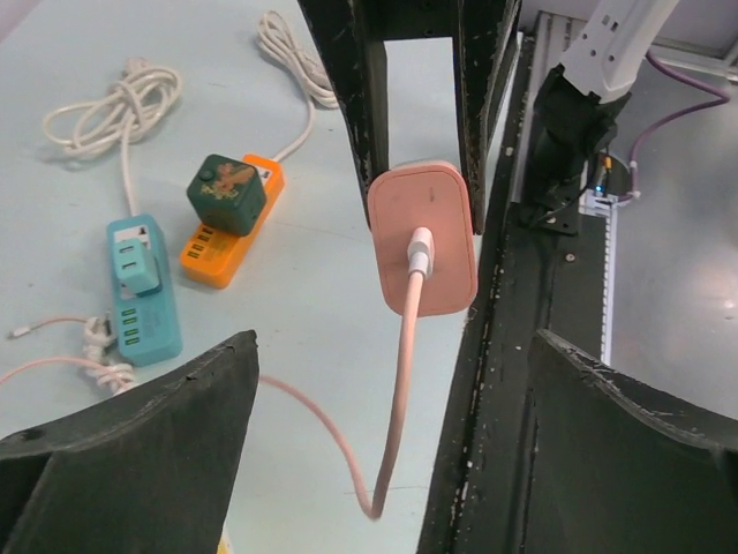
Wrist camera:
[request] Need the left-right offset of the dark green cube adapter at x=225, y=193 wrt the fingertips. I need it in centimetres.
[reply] It's 16.3 centimetres to the left.
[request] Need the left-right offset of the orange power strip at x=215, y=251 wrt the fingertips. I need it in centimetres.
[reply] It's 18.7 centimetres to the left.
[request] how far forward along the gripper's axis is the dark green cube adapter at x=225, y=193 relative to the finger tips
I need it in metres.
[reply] 0.289 metres ahead.
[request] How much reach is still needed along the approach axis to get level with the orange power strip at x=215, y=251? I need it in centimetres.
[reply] That'd be 27.3 centimetres.
